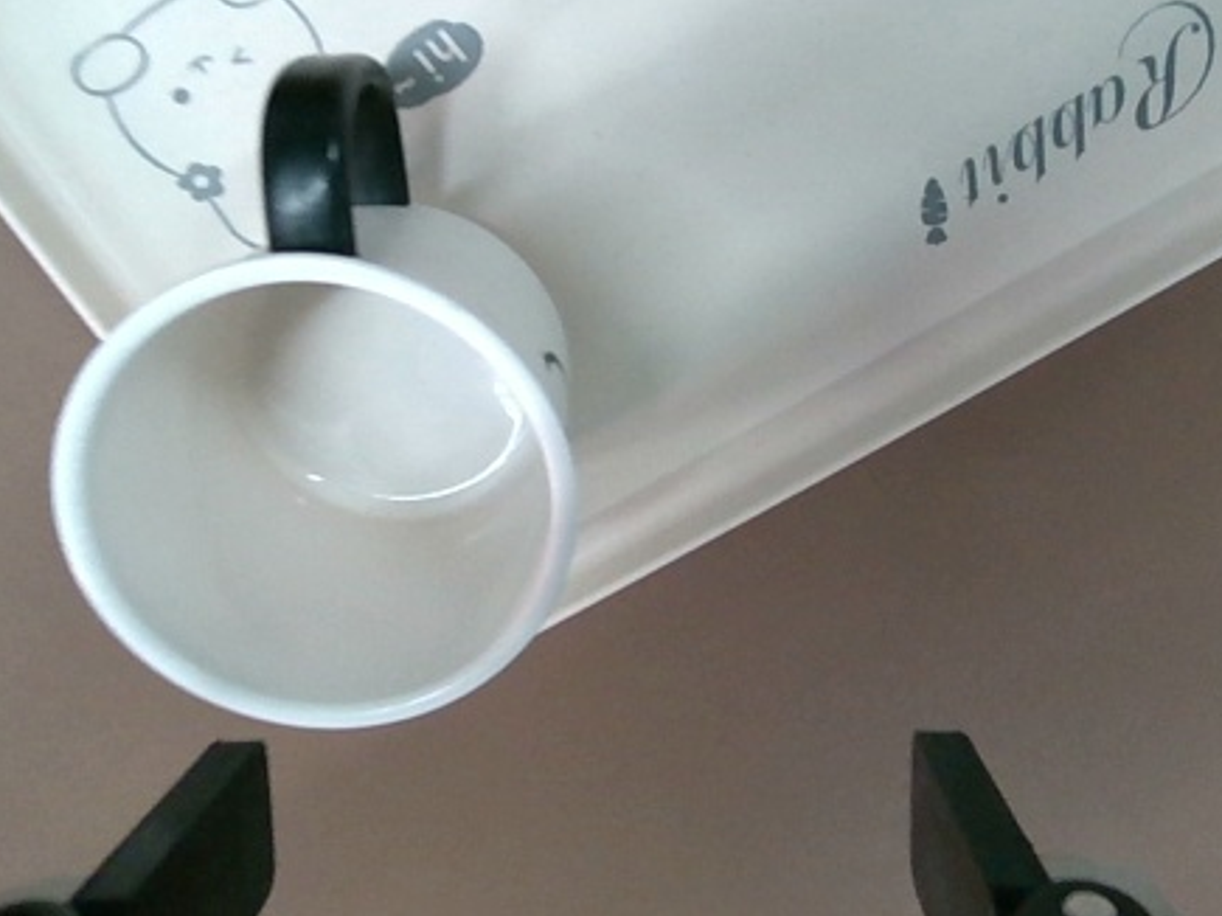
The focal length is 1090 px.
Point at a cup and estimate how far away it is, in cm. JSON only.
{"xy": [316, 479], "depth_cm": 28.9}
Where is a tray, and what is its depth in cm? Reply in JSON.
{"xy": [866, 21], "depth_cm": 26.5}
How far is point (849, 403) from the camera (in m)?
0.293
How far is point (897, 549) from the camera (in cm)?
30.9
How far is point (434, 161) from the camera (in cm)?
26.8
